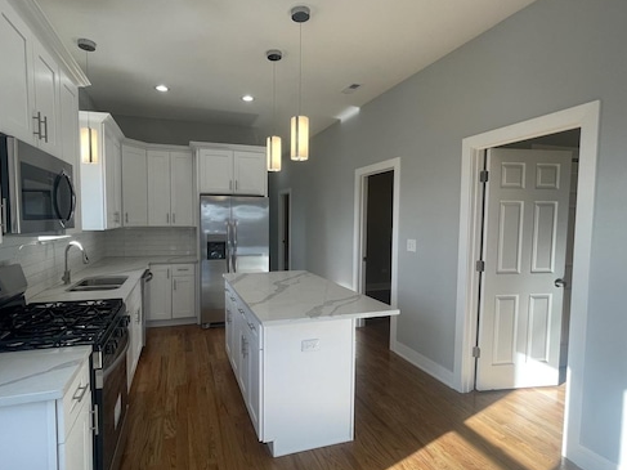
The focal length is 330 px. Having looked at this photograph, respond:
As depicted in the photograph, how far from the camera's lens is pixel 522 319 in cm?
298

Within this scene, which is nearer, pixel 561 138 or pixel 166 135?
pixel 561 138

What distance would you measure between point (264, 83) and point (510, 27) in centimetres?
214

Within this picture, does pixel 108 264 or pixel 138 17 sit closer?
pixel 138 17

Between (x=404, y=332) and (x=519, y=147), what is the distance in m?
2.03

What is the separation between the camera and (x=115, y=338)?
1605 mm

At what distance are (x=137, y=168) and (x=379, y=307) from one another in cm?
354

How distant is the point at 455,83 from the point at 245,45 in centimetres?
179

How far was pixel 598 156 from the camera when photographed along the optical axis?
2006 millimetres

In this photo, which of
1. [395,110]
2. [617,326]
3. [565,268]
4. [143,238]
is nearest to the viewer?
[617,326]

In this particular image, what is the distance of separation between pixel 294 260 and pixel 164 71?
4.53m

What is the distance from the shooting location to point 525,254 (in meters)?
2.95

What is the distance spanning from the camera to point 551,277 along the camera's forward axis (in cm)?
302

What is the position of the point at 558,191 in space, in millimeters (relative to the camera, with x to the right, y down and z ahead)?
(2016, -362, 3006)

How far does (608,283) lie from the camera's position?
77.6 inches

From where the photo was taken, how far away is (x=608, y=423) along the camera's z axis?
6.49 feet

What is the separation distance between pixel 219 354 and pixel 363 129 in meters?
3.18

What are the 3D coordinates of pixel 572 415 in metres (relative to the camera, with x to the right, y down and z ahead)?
(1.51, 1.07, 2.12)

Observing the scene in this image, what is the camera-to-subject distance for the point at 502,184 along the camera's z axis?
2872 millimetres

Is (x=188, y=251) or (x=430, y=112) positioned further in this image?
(x=188, y=251)

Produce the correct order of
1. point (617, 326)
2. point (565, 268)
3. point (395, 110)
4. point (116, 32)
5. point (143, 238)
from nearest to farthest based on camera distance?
point (617, 326) → point (116, 32) → point (565, 268) → point (395, 110) → point (143, 238)

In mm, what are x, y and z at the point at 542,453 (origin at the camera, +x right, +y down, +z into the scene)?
(1403, 1363, 2204)

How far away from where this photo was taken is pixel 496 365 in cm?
295
